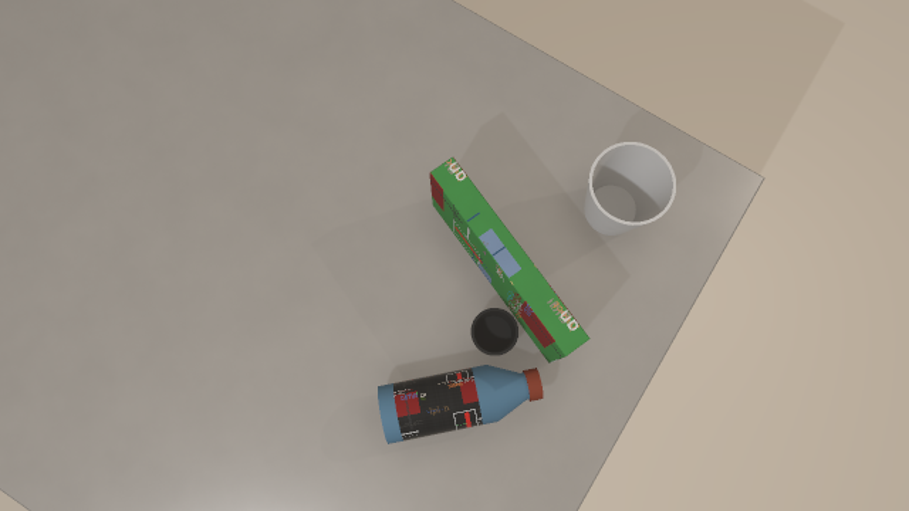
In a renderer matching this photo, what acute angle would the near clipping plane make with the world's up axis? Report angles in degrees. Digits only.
78
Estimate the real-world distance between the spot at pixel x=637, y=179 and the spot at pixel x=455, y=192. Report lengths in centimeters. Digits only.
20.2
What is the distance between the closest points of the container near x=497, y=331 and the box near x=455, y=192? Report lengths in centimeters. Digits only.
0.5
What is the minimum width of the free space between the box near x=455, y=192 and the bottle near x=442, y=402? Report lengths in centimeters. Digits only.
1.6
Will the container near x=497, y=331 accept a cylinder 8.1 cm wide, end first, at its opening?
No.
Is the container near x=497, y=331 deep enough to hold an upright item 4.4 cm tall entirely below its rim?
No.
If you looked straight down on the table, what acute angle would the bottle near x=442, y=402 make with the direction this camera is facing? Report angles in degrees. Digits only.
78
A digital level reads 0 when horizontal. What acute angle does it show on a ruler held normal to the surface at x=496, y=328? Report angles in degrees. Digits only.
90
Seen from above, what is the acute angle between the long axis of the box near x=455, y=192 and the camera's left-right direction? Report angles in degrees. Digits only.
54
